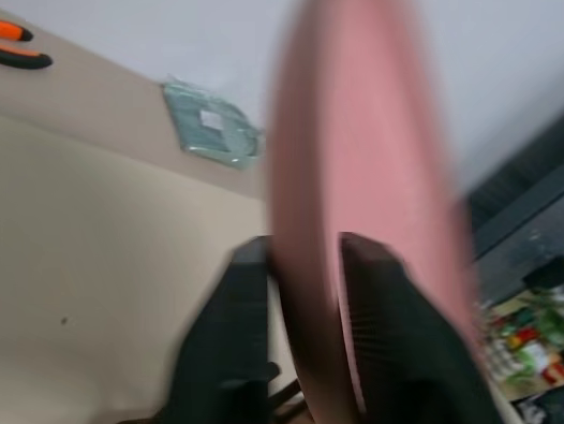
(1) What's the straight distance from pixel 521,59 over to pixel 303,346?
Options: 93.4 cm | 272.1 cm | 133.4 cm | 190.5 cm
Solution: 93.4 cm
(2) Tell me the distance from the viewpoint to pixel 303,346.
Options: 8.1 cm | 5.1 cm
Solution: 8.1 cm
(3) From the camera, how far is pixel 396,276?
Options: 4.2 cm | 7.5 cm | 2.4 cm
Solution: 7.5 cm
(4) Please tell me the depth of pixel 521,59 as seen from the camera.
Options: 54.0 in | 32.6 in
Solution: 32.6 in
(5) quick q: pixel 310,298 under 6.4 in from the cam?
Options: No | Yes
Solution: Yes
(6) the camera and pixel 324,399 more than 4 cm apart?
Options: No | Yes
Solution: Yes
